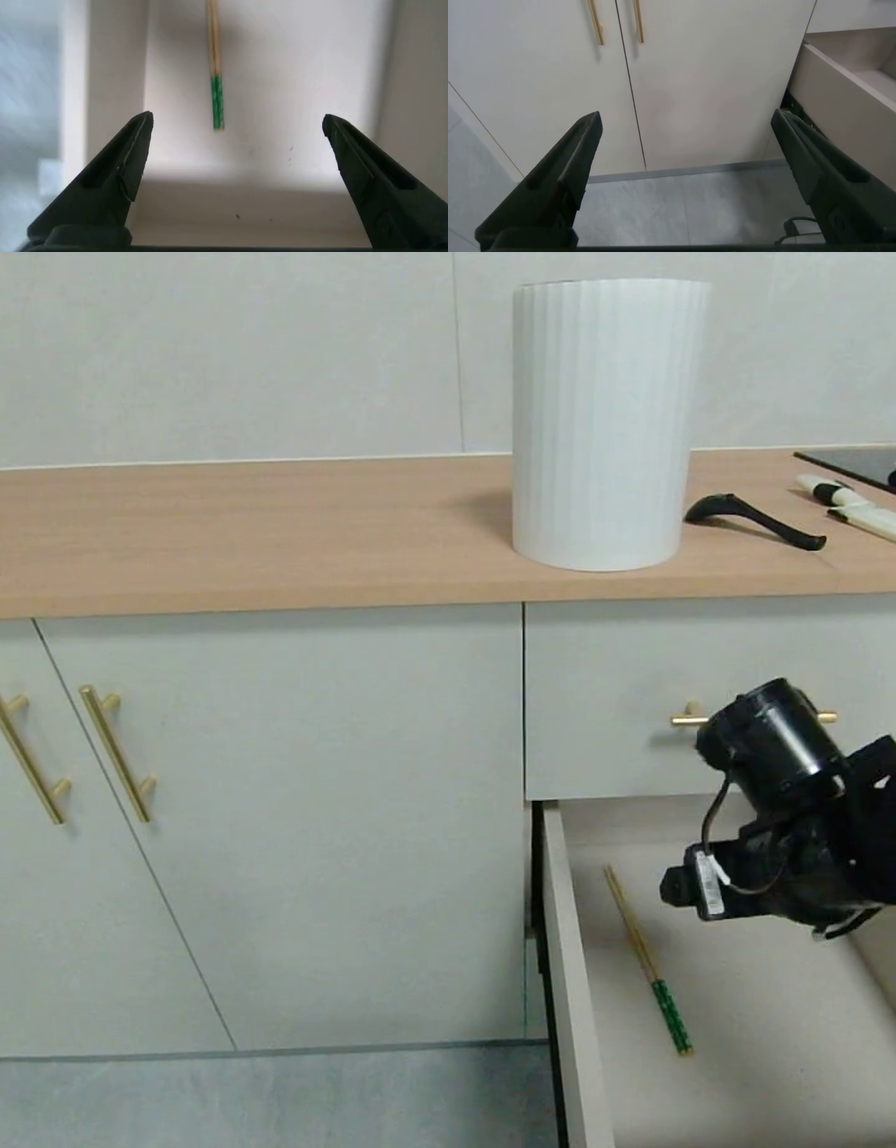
Looking through the camera, the cabinet doors at (679, 77) is about 543 mm away.
The direct distance between the point at (873, 136) and the cabinet doors at (679, 77) works out to 386 mm.
The point at (592, 82) sits 528 mm from the camera.
